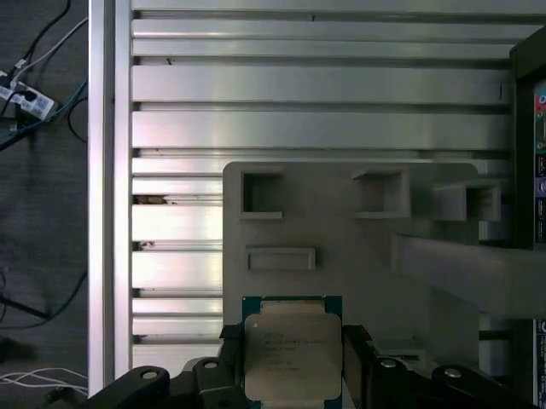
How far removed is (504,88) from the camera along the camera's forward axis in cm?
29.1

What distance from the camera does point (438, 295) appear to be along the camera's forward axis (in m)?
0.284

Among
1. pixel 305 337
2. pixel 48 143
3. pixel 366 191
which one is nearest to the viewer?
pixel 305 337

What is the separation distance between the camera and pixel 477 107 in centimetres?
29.3

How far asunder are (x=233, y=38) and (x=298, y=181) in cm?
13.6

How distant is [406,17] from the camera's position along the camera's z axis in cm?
29.2

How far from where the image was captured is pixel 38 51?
109.3 cm

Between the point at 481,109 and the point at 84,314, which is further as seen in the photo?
the point at 84,314

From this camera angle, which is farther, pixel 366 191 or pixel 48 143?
pixel 48 143

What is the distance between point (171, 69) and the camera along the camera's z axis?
286 mm

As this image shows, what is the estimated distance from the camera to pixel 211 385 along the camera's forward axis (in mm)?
95

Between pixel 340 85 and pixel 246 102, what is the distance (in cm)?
8.3

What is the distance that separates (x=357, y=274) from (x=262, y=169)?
121 millimetres

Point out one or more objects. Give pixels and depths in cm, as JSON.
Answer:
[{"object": "cpu", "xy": [292, 353], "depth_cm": 14.1}]

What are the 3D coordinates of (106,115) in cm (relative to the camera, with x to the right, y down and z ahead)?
(-14.2, -7.9, 28.4)

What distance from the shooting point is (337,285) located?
11.08 inches

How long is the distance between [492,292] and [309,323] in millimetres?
84

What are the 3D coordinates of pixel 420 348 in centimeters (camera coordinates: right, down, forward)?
(11.6, 11.0, 26.4)
